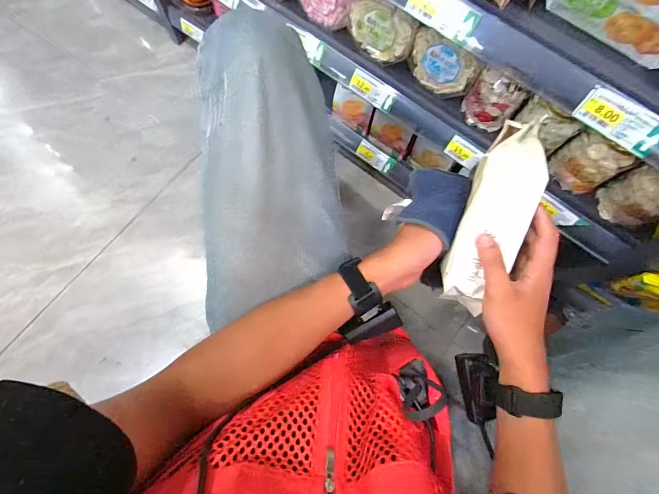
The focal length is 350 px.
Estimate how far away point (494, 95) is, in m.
0.55
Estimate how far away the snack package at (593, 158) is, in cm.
54.2
